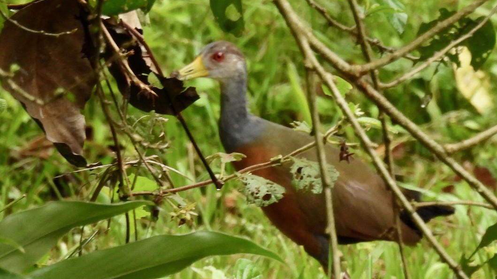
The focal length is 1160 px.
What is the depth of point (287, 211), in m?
1.68
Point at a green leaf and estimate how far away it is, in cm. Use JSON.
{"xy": [138, 263], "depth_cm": 105.7}
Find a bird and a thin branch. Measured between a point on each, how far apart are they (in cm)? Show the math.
Bird: pixel (300, 205), depth ≈ 167.5 cm
Thin branch: pixel (241, 171), depth ≈ 114.2 cm
Difference in the image plane ≈ 8.1 cm
Depth difference = 167.5 − 114.2 = 53.3 cm
Distance = √(difference in the image plane² + depth difference²) = √(8.1² + 53.3²) = 53.9 cm
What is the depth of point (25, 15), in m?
1.13
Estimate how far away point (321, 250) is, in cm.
167.7
